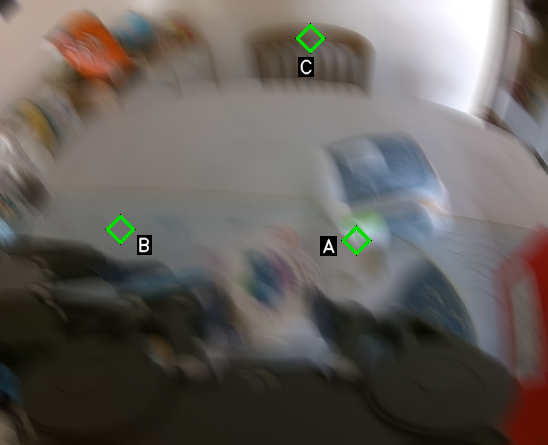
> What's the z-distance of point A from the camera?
19.2 cm
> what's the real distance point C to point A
93.3 cm
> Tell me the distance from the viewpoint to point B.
25.5 cm
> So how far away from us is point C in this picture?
74.7 cm
